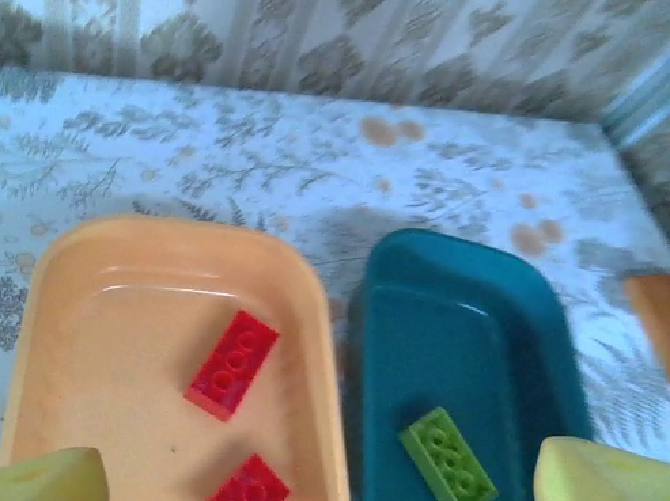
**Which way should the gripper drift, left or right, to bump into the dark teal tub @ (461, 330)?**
right

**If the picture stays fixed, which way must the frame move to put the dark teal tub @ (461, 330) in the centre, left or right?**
right

